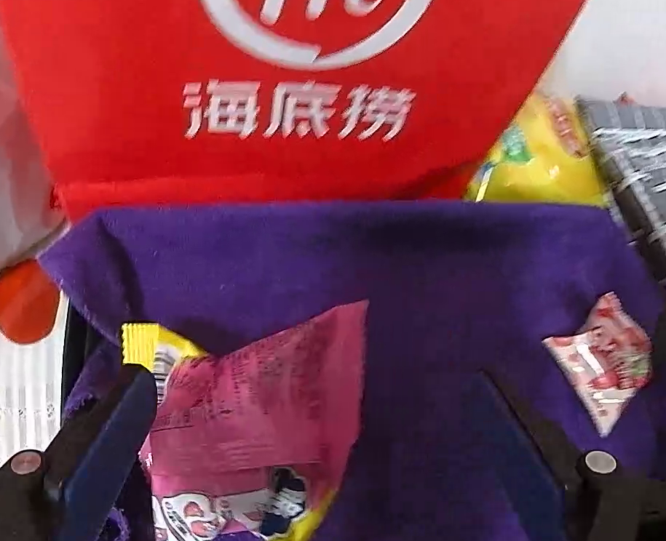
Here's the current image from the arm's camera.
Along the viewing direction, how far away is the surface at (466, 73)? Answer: 17.2 centimeters
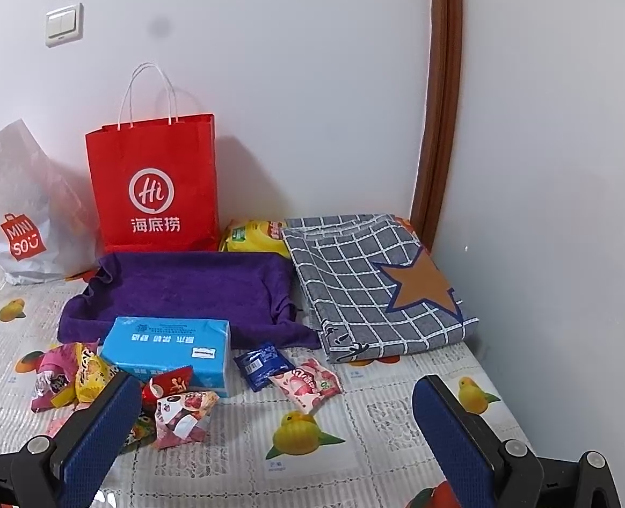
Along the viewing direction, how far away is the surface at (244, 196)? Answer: 68.7 centimeters
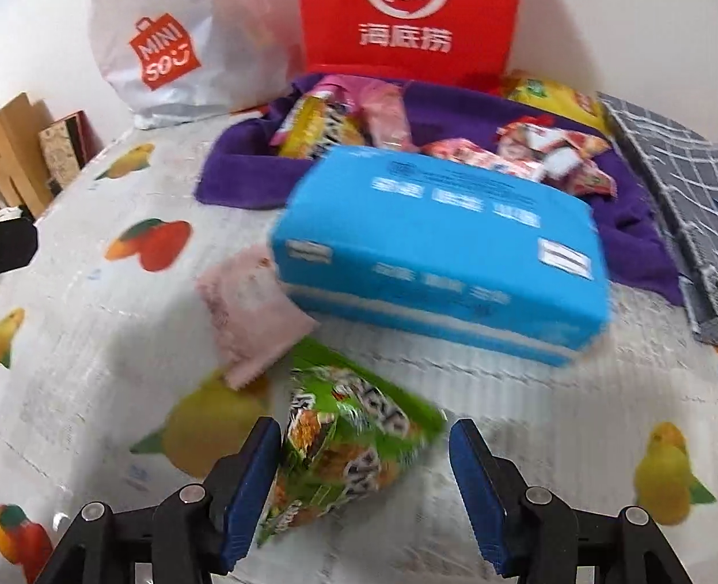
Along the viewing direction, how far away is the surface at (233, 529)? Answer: 6.0 centimeters
